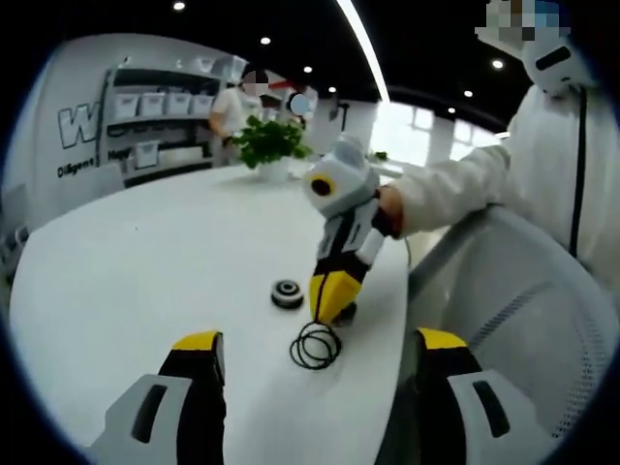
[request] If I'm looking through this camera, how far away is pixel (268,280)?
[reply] 11.8 inches.
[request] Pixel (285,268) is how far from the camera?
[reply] 13.0 inches.
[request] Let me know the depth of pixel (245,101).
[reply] 51.3 inches.
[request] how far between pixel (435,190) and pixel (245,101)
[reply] 64.3 inches.
